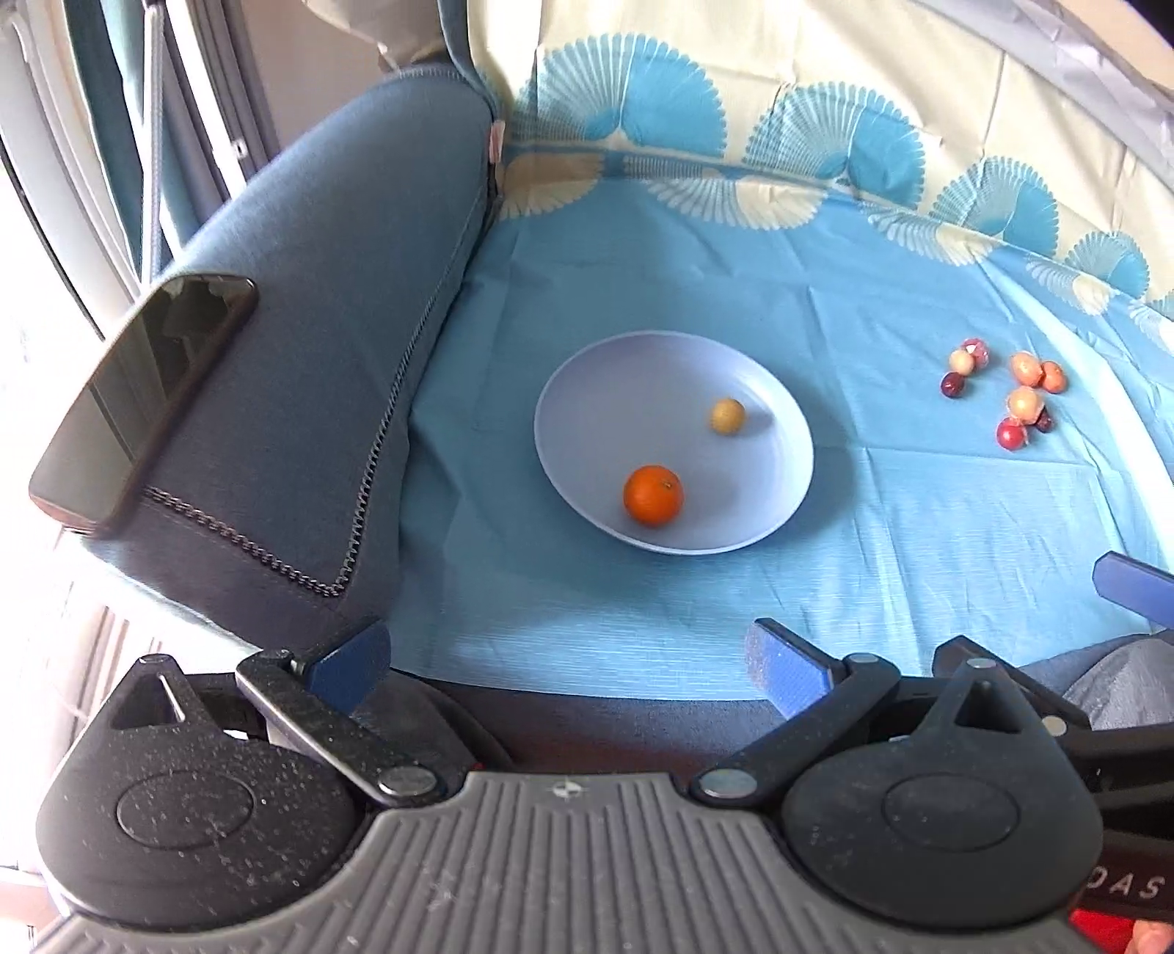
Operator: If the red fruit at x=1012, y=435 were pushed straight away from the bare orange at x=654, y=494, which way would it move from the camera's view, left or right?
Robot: Right.
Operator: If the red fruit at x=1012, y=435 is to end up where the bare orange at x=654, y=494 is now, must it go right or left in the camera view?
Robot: Left.
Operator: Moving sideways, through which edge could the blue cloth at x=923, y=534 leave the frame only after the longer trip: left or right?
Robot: Left.
